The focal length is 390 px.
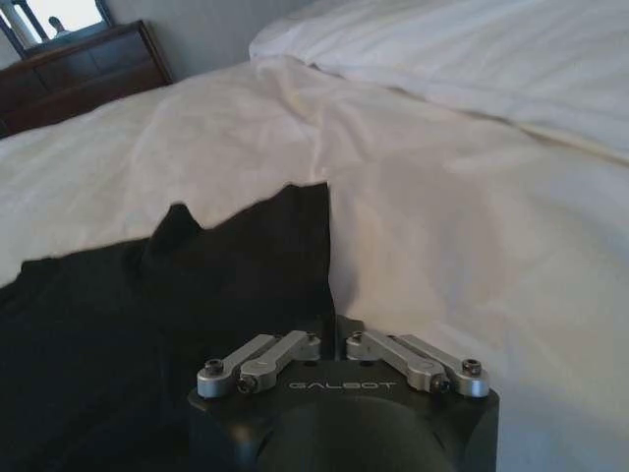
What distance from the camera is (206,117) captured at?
2.218 ft

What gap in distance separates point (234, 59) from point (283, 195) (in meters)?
3.141

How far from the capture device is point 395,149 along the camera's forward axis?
0.385 m

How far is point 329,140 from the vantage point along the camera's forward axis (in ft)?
1.486

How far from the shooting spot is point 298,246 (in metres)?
0.286

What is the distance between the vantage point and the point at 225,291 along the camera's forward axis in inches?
10.72

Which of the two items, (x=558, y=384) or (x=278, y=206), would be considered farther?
(x=278, y=206)

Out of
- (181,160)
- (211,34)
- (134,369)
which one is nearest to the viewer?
(134,369)

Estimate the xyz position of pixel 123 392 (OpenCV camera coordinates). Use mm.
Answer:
(-111, 92, 228)

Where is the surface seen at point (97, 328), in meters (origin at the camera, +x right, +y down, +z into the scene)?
(-0.154, 0.065, 0.278)

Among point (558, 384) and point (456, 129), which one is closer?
point (558, 384)

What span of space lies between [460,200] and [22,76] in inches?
120.73

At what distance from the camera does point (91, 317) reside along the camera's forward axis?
28.8 cm

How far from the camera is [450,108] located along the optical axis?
17.03 inches

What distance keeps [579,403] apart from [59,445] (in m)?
0.257

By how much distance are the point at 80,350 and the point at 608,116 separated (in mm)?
381

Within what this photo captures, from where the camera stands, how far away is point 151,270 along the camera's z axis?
30.9 cm

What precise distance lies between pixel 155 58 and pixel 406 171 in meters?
2.775

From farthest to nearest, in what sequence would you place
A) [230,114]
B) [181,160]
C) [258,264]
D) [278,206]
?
[230,114] → [181,160] → [278,206] → [258,264]

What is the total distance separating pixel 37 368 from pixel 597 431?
0.322 metres

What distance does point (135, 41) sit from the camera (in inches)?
98.61

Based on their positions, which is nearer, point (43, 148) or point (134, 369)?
point (134, 369)

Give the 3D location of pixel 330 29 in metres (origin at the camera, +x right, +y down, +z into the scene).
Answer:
(0.040, -0.396, 0.726)
